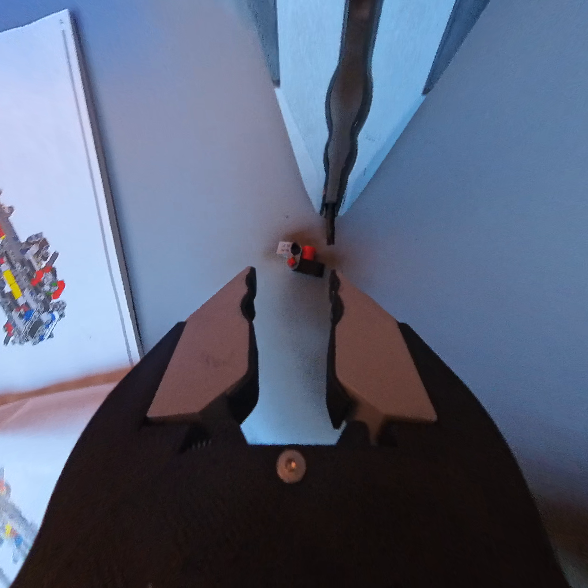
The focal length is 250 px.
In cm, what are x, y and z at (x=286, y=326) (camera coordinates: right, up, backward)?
(-0.5, -2.2, -16.3)

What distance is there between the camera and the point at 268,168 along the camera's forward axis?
164 millimetres

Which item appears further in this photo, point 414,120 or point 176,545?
point 414,120

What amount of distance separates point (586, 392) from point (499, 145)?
0.159 metres

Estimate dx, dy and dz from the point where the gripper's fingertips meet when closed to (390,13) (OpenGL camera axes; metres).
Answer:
(0.034, 0.084, 0.065)

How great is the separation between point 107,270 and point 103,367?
0.065 meters

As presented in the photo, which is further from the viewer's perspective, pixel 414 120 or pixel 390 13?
pixel 414 120

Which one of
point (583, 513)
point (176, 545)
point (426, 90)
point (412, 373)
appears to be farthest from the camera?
point (583, 513)

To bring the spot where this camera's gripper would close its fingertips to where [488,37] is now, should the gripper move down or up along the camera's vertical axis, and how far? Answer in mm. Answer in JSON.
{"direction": "up", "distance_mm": 145}

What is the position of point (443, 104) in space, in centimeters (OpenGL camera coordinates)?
(9.5, 12.0, -15.6)

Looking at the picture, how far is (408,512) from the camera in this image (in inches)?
1.72

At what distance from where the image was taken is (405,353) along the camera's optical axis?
80mm

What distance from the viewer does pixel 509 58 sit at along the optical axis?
0.153 meters

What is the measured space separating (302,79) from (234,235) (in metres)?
0.092

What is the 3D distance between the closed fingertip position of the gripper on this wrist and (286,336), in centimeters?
4.4

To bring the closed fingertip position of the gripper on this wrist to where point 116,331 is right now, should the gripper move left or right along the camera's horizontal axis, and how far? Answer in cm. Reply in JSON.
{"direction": "left", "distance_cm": 11.9}

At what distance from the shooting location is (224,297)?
0.106 metres

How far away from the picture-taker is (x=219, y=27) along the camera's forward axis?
167mm

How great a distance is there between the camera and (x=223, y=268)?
6.54 inches

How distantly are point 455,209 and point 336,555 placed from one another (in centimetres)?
17.7

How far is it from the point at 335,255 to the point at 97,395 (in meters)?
0.168

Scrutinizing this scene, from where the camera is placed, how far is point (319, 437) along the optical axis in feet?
0.524

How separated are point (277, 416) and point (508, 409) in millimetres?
143

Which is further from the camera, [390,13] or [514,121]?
[514,121]

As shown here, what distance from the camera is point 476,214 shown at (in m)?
0.154

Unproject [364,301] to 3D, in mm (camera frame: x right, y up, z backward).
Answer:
(30, -3, -105)

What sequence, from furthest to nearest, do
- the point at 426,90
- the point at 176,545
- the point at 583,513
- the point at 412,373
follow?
1. the point at 583,513
2. the point at 426,90
3. the point at 412,373
4. the point at 176,545
